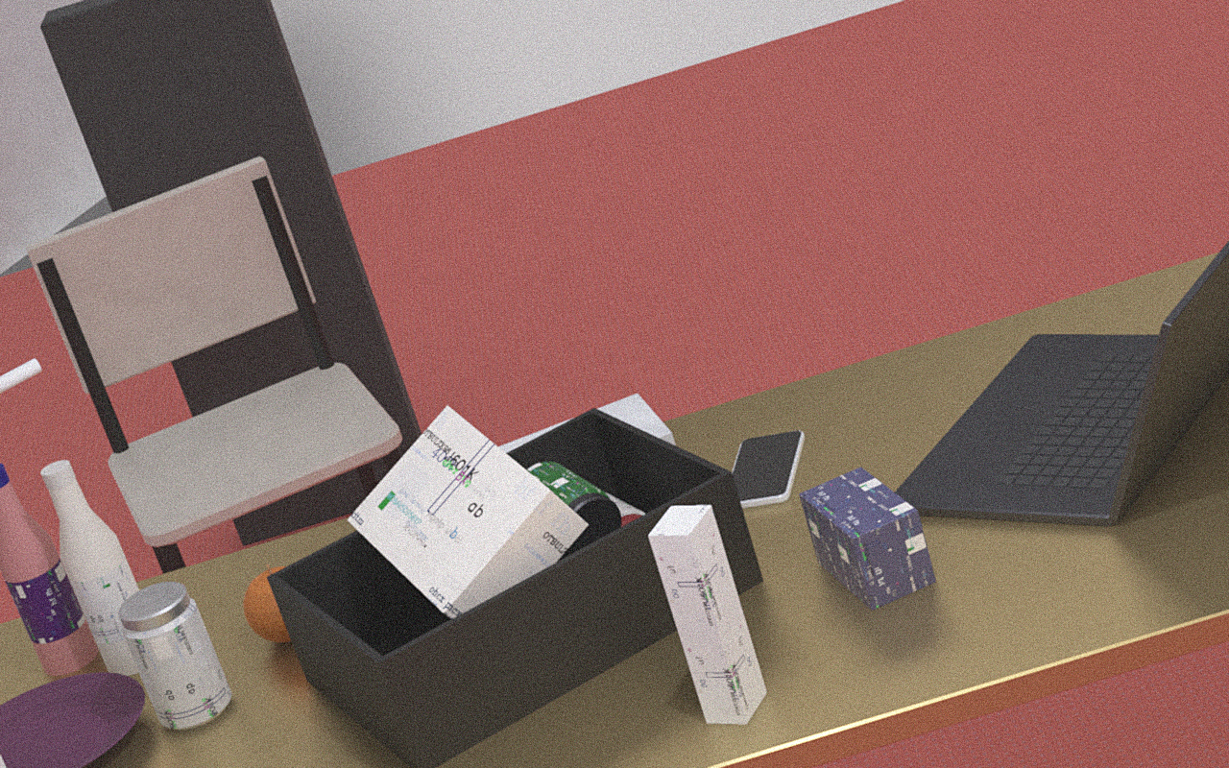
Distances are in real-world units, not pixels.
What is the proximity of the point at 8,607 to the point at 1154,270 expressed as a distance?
7.753 feet

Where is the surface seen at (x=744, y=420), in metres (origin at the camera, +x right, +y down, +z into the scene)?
(0.141, 0.039, 2.612)

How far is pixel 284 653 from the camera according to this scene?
2422 mm

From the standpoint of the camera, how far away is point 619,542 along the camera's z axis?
2.19m

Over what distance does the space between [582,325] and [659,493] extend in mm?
2916

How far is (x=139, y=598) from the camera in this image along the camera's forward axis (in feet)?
7.62

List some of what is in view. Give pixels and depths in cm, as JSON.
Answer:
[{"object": "box", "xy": [708, 613], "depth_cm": 202.3}]

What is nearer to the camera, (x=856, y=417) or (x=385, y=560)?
(x=385, y=560)

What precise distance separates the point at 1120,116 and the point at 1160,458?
340.3 centimetres

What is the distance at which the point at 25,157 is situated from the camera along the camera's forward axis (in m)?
6.99

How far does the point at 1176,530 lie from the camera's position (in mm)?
2156

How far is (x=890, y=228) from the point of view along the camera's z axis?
17.399 feet

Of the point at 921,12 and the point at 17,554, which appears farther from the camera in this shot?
the point at 921,12

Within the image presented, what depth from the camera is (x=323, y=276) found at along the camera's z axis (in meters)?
4.55

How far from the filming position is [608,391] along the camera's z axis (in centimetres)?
493.2

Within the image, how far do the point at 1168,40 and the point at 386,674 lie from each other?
13.930ft

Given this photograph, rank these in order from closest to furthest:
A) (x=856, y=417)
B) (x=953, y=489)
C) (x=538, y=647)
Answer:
(x=538, y=647) → (x=953, y=489) → (x=856, y=417)

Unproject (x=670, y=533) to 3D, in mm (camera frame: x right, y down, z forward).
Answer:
(47, 124, 2001)
